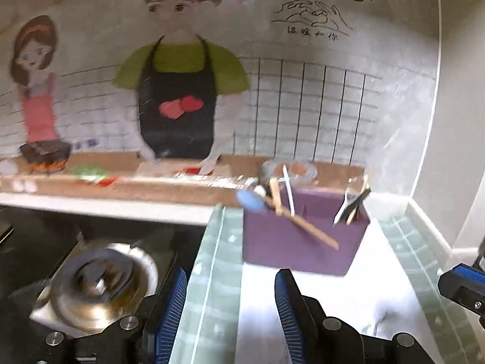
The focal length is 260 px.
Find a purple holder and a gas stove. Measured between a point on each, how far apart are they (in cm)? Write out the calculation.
Purple holder: at (275, 241), depth ≈ 37.0 cm
Gas stove: at (20, 274), depth ≈ 34.0 cm
Offset across the image ≈ 45.3 cm
Depth offset = 37.0 − 34.0 = 3.0 cm
Distance = √(offset across the image² + depth offset²) = √(45.3² + 3.0²) = 45.4 cm
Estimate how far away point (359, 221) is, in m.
0.354
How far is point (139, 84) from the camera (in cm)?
44.6
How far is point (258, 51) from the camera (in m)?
0.397
